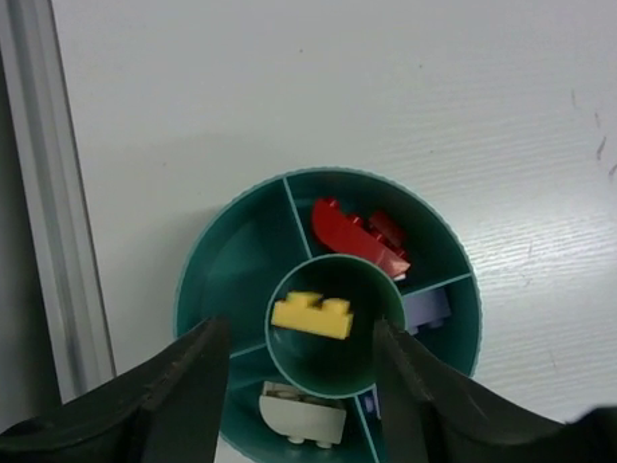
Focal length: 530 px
**In the photo, does the teal bowl @ [259, 252] appear to the left of the hand?**
yes

**what is distance of the long yellow lego @ [301, 312] to the camera
In metres, please. A rough figure will do.**
about 0.23 m

**Am I to the right of the red lego @ [342, 232], meaning I should slide left?**
no

**How much approach distance remains between the fingertips and the teal bowl @ [259, 252]? In metres, please. A rough figure will do.**
about 0.13 m

